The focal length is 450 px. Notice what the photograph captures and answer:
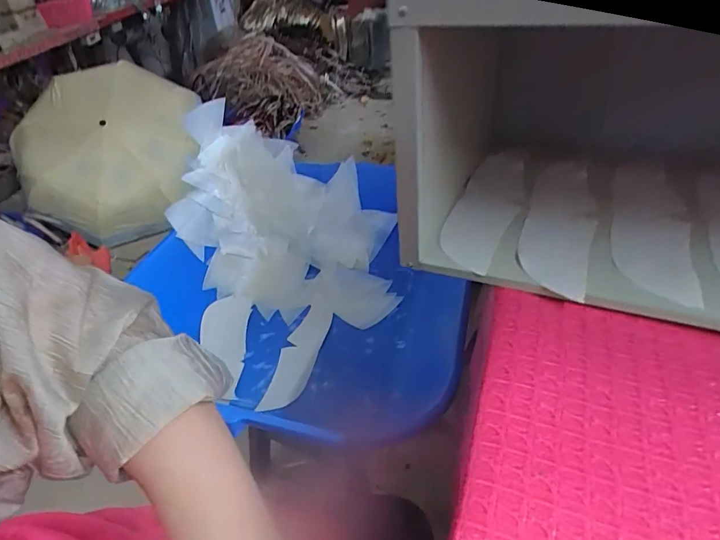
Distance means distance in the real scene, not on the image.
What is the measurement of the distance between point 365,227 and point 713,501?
29.18 inches

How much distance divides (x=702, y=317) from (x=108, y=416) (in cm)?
42.5

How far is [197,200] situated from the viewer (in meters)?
0.882

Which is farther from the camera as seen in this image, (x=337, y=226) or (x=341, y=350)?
(x=337, y=226)

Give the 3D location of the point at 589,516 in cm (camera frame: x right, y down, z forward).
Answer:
(12.9, 13.9, 26.8)

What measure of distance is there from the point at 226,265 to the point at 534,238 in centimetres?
61.8

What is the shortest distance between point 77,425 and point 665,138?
63.2cm

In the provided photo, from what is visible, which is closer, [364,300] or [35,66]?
[364,300]

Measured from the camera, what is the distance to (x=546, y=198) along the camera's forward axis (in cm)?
50.1

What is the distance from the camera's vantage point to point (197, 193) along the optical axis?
2.922ft

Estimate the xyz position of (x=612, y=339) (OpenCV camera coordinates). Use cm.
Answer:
(19.3, 5.4, 36.7)

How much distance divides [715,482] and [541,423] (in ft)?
0.306

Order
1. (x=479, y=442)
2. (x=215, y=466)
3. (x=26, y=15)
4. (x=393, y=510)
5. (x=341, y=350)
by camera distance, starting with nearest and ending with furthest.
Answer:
(x=215, y=466), (x=479, y=442), (x=393, y=510), (x=341, y=350), (x=26, y=15)

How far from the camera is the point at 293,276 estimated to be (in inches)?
36.60

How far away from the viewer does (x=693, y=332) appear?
365 mm

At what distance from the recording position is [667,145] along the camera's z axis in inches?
21.12

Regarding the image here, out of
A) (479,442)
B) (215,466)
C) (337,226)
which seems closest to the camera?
(215,466)

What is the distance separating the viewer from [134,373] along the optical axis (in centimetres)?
25.6

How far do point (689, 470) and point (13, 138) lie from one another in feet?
9.465

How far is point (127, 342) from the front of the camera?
26.6 centimetres

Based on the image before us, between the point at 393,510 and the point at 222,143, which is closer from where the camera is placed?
the point at 393,510

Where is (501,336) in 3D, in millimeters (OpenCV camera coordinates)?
(111, 53, 372)

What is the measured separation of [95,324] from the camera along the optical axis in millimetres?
255
